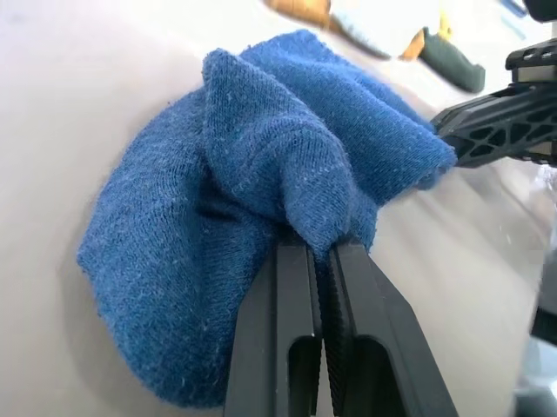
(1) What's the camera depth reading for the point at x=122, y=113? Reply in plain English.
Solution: I'd say 114 mm.
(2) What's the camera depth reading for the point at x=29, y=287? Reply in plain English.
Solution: I'd say 76 mm.
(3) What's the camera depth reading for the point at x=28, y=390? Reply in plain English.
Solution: I'd say 68 mm.
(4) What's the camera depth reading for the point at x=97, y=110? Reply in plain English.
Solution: I'd say 111 mm.
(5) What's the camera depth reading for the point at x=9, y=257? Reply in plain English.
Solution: I'd say 78 mm.
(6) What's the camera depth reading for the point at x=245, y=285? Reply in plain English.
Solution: I'd say 83 mm.
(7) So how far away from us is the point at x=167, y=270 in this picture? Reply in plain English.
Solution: 74 mm from the camera.
